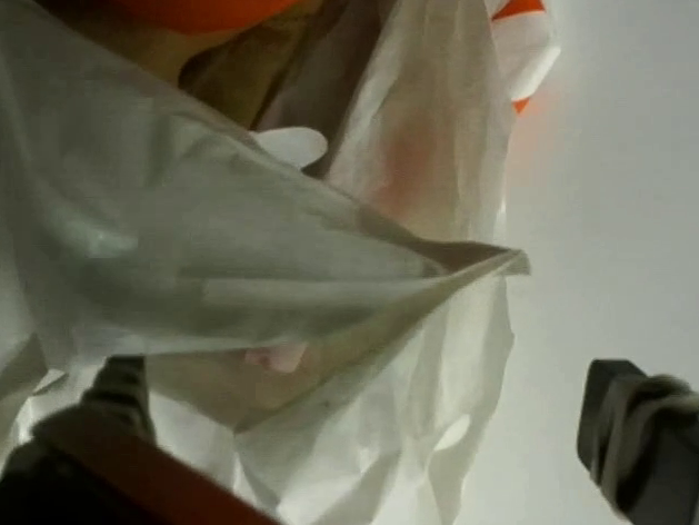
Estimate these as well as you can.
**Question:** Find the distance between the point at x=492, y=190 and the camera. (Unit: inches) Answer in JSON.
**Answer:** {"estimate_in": 8.6}

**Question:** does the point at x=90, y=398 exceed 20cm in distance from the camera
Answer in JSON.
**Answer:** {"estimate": false}

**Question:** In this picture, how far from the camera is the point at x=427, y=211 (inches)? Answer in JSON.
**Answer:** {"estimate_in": 8.7}

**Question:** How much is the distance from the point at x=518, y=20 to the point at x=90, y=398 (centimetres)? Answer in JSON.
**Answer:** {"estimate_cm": 14.9}

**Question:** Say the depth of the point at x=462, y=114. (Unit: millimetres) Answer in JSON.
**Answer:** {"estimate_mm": 213}

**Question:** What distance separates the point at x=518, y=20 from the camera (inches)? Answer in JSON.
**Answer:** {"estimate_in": 8.6}

